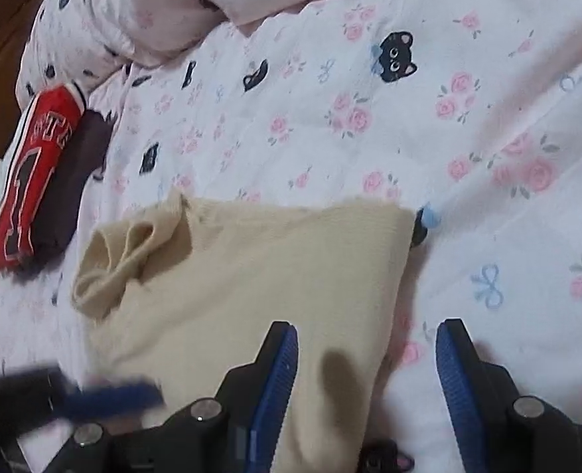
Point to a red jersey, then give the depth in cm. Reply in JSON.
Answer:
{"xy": [32, 171], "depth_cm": 39.5}

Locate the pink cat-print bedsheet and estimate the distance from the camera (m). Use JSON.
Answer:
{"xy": [576, 191], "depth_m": 0.126}

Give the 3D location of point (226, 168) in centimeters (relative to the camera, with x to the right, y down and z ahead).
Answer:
(-4.6, -4.7, 28.2)

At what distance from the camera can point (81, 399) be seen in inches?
6.97

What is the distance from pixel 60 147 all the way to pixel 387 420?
46.0 centimetres

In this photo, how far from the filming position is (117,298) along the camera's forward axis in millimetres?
253

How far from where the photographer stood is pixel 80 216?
0.392 metres

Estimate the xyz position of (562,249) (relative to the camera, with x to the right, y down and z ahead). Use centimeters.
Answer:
(9.7, 0.5, 12.3)

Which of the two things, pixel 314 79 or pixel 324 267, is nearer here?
pixel 324 267

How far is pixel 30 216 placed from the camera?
376 millimetres

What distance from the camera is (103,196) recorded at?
1.244 ft

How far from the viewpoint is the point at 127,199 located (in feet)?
1.204

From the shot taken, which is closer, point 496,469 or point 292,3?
point 496,469

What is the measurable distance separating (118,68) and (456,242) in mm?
678

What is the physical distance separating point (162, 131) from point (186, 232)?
192 mm

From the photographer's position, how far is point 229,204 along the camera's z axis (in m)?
0.242

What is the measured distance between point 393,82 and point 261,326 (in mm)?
145

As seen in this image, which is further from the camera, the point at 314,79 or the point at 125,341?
the point at 314,79

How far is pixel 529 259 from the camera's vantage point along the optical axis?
0.130 m
